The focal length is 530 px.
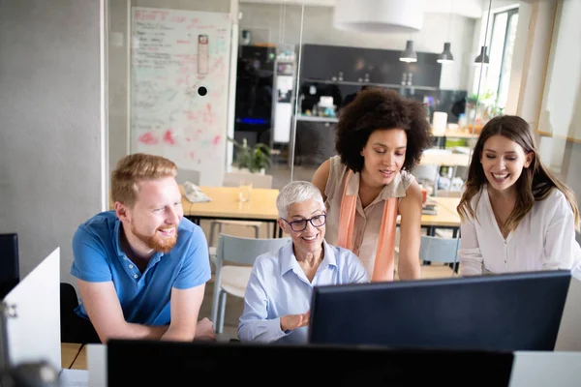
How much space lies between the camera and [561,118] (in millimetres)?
3678

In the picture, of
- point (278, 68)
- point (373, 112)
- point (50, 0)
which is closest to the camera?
point (373, 112)

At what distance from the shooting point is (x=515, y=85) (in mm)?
3740

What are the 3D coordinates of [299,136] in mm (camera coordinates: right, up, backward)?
(66, 408, -3836)

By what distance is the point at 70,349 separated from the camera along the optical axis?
5.28ft

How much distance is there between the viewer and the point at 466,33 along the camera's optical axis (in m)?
3.71

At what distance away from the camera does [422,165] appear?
13.1ft

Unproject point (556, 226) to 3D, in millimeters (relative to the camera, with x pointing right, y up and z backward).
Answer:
(963, -121, -1933)

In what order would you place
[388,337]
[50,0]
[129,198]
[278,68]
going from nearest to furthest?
[388,337], [129,198], [50,0], [278,68]

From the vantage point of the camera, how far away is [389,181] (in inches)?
81.4

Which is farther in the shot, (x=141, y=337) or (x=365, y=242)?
(x=365, y=242)

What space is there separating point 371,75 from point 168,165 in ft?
7.54

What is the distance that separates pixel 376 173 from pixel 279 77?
6.13 feet

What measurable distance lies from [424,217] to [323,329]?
2.85 meters

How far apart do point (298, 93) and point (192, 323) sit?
2.33 meters

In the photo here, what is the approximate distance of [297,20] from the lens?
359 cm

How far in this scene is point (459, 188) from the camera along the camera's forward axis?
4035 millimetres

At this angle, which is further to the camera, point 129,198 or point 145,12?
point 145,12

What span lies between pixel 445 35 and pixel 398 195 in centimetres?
208

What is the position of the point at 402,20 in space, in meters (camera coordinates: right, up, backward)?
(0.54, 0.83, -2.56)

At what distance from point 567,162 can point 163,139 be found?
9.28ft

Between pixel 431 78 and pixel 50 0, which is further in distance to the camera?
pixel 431 78

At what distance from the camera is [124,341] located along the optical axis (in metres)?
0.71
